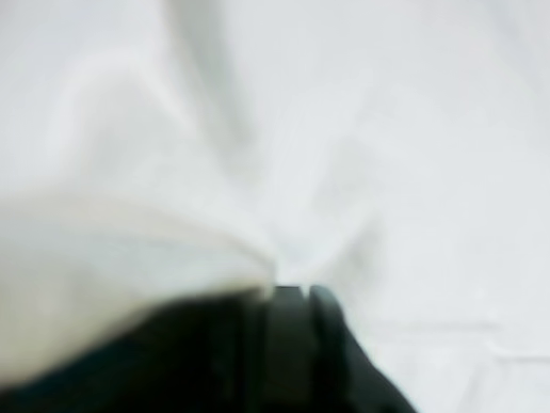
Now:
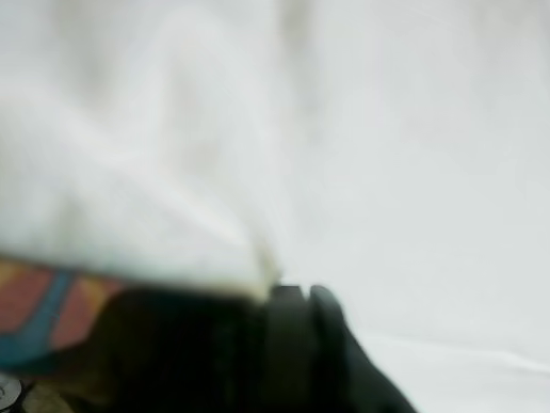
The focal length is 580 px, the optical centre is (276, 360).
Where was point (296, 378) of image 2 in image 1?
on the gripper
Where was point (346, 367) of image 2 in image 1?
on the gripper
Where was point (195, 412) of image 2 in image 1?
on the gripper
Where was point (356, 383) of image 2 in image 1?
on the gripper
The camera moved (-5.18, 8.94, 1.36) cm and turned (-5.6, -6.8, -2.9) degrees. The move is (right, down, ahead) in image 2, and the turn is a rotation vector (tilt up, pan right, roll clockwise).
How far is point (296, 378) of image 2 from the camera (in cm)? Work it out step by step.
Same point in image 1: it moves with the camera, so can't triangulate
Depth by eye ~ 9.4 cm
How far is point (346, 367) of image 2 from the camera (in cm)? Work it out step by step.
Same point in image 1: it moves with the camera, so can't triangulate
Depth by eye ~ 9.4 cm
